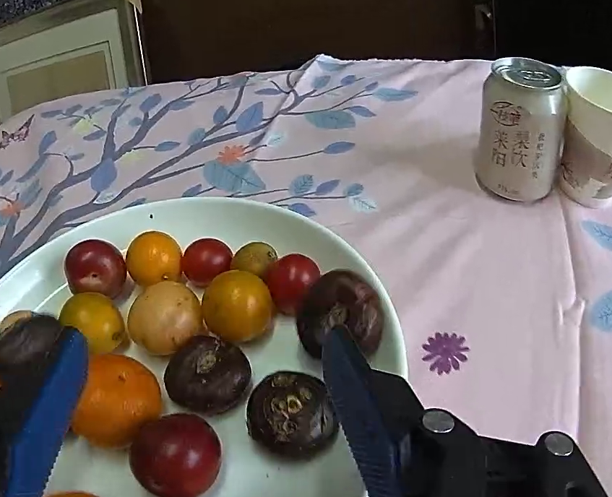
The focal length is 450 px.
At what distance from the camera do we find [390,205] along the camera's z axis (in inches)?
12.53

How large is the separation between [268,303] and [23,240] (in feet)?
0.823

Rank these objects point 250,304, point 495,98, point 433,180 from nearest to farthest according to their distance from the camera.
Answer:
point 250,304
point 495,98
point 433,180

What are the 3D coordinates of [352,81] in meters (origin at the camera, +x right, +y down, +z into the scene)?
(0.056, -0.179, 0.461)

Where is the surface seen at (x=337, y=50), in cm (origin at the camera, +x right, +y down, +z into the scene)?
(9.3, -46.9, 100.1)

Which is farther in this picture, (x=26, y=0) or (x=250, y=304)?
(x=26, y=0)

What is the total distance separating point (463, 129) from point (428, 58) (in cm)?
70.9

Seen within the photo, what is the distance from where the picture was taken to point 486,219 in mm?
297

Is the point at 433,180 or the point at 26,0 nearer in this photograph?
the point at 433,180

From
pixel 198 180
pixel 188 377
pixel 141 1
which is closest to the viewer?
pixel 188 377

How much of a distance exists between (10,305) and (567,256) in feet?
1.206

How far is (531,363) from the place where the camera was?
21.4cm

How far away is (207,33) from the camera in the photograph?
100.3cm

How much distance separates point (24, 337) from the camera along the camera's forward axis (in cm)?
17.3

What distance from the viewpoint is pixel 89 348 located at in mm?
213

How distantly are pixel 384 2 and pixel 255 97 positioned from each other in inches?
26.09

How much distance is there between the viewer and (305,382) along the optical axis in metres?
0.193

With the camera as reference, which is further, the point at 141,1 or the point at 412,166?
the point at 141,1

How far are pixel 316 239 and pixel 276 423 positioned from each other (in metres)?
0.111

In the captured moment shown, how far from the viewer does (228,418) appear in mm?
207

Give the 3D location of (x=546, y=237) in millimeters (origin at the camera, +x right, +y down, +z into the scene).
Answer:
(168, -5, 276)

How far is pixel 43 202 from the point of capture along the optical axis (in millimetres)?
367

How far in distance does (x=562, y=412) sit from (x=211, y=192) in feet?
0.976
